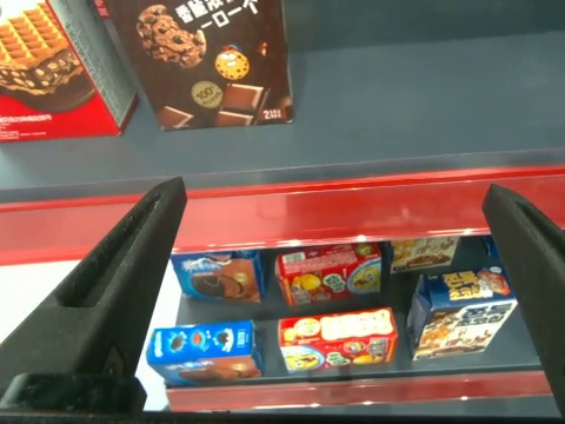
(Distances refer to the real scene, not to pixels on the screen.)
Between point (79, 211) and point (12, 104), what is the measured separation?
78mm

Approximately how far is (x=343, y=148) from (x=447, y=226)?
0.076 m

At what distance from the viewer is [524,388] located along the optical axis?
47.5 cm

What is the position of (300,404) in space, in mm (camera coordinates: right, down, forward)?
(25, 253, 498)

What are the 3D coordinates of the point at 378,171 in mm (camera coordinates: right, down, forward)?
(54, -23, 214)

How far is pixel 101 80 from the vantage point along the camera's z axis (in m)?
0.236

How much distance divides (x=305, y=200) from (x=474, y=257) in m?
0.454

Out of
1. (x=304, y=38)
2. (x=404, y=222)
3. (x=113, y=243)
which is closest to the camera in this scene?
(x=113, y=243)

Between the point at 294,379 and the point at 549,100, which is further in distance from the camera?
the point at 294,379

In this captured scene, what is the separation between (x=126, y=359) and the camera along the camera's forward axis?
8.6cm

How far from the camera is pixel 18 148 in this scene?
0.254 m

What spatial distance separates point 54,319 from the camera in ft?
0.246

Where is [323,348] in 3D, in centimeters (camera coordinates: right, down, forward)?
(4.9, 16.4, 45.8)

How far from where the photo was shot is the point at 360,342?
1.484 feet

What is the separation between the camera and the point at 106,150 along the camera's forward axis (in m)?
0.245

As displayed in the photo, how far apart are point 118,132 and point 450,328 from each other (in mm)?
393

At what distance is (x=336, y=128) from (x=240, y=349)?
0.320 m

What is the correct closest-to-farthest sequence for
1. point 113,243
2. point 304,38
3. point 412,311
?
point 113,243, point 304,38, point 412,311

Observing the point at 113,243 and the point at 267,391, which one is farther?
the point at 267,391

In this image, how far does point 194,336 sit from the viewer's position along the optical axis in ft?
1.545

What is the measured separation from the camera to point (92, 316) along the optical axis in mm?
76

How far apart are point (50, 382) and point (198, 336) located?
429mm
